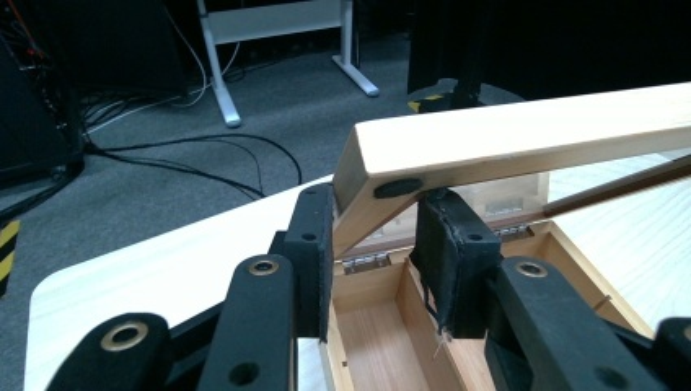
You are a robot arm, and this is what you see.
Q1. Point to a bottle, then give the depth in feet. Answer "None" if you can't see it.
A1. None

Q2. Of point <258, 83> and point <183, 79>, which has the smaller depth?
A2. point <183, 79>

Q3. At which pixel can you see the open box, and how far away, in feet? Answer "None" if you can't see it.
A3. <383, 325>, 1.1 feet

